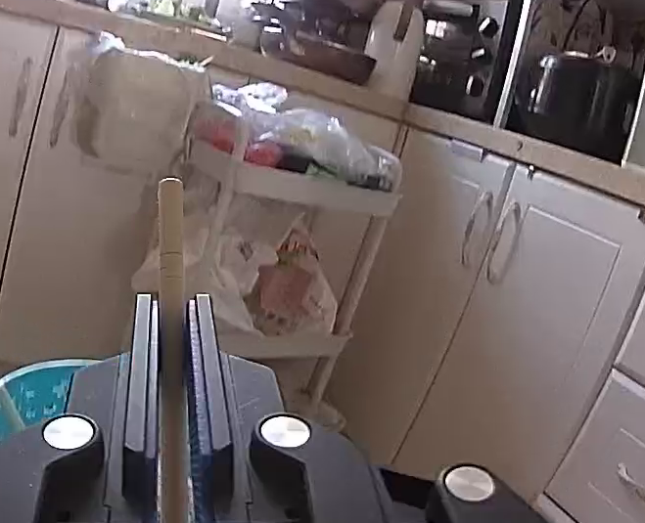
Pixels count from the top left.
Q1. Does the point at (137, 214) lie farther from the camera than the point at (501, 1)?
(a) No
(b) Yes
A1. a

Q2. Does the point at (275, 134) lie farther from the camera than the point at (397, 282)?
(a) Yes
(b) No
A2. b

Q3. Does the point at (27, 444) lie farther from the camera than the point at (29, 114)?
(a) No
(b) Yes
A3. a

